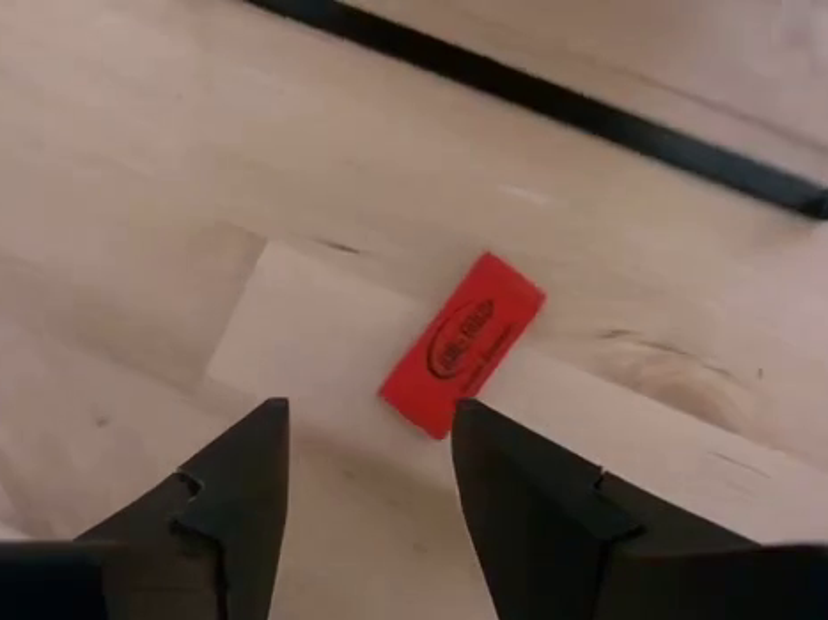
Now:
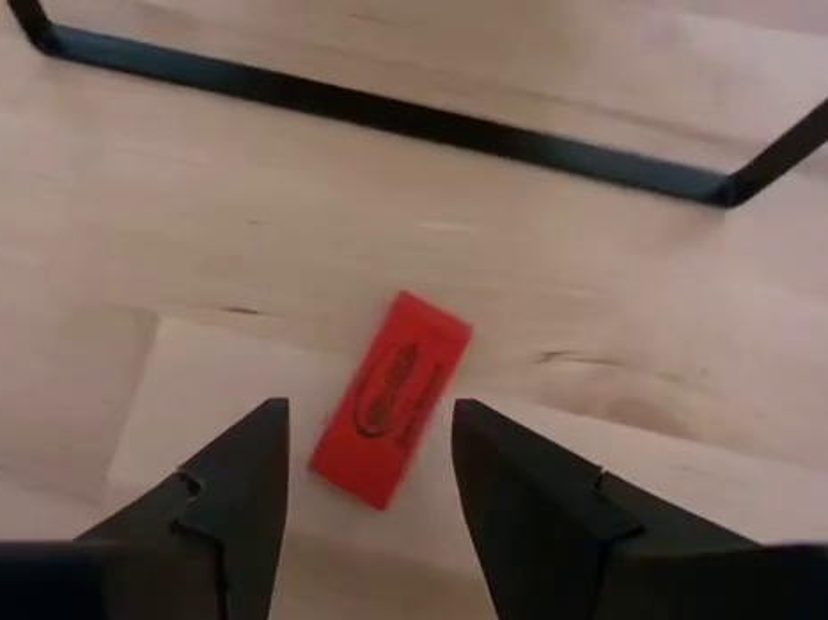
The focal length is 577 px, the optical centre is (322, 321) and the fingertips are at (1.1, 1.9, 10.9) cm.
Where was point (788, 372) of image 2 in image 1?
out of view
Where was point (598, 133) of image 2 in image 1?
[693, 124]
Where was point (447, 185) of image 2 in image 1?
[541, 156]
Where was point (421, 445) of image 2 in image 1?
[482, 393]
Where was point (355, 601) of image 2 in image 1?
[404, 513]
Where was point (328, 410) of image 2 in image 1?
[404, 347]
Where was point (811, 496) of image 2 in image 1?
out of view
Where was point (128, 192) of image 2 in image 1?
[247, 122]
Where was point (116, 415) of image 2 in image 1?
[217, 320]
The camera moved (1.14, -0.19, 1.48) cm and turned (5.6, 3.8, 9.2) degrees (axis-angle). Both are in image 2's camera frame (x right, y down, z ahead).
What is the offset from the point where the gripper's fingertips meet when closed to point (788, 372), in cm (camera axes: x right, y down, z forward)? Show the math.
Match in image 1: out of view, so can't triangulate
Depth by eye ≈ 13.9 cm
Right of the camera ≈ 11.4 cm
Down from the camera ≈ 1.3 cm
From the fingertips = (right, down, depth) - fingertips = (11.4, 1.3, 13.9) - (1.1, 1.9, 10.9) = (10.3, -0.6, 3.0) cm
If I closed now, would that point be between the fingertips? no
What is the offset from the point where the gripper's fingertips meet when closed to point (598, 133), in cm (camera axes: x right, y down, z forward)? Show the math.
Match in image 1: (693, 124)
Lens distortion: small
Without the rotation = (693, 124) rotated by (-5.6, -3.8, -9.2) degrees = (602, 141)
Parallax in y = 141 - 133 = 8 px, too small to triangulate
Depth by eye ≈ 16.4 cm
Right of the camera = (x - centre x) × depth / focal length = (598 - 322) × 16.4 / 577 = 7.8 cm
Down from the camera = (y - centre y) × depth / focal length = (133 - 321) × 16.4 / 577 = -5.3 cm
From the fingertips = (right, down, depth) - fingertips = (7.8, -5.3, 16.4) - (1.1, 1.9, 10.9) = (6.7, -7.2, 5.5) cm
If I closed now, would that point be between the fingertips? no
